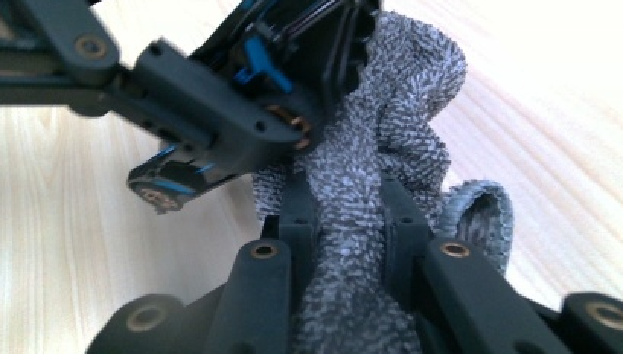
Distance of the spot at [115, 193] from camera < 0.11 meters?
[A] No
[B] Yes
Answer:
[A] No
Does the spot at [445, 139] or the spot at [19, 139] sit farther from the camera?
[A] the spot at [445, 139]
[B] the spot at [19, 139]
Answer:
[B] the spot at [19, 139]
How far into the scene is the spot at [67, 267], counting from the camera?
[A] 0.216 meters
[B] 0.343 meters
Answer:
[A] 0.216 meters
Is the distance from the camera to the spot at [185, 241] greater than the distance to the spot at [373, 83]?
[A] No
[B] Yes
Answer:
[B] Yes
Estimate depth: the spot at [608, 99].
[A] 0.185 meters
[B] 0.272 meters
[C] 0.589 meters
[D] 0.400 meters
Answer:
[A] 0.185 meters
